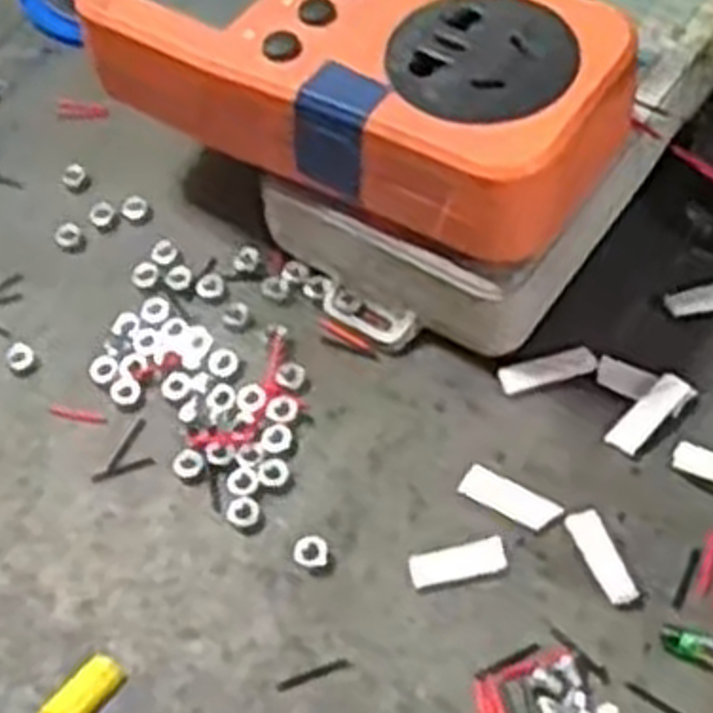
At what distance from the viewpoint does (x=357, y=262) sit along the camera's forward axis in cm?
33.6

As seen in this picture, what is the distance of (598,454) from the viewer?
31.7cm

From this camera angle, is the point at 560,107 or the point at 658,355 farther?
the point at 658,355

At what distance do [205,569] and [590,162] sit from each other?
0.405 feet

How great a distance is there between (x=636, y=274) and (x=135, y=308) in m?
0.13

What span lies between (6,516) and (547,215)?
5.58 inches

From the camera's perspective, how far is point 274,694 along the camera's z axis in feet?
0.95

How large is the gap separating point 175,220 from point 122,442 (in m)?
0.07

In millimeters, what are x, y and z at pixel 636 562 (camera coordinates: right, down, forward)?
(59, 43, 301)

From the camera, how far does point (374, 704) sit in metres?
0.29

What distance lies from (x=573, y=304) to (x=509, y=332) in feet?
0.09

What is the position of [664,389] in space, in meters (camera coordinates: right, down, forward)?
(0.071, 0.007, 0.321)

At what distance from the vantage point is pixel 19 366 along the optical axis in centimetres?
34.4

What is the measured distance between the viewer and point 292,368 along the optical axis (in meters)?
0.33

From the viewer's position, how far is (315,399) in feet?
1.08

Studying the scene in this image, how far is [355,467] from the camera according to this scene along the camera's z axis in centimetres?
32.0

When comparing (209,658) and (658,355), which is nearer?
(209,658)

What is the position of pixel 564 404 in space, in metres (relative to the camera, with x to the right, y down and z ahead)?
(0.048, 0.011, 0.325)

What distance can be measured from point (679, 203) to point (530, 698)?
0.461 ft

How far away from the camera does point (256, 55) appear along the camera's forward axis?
31.2cm
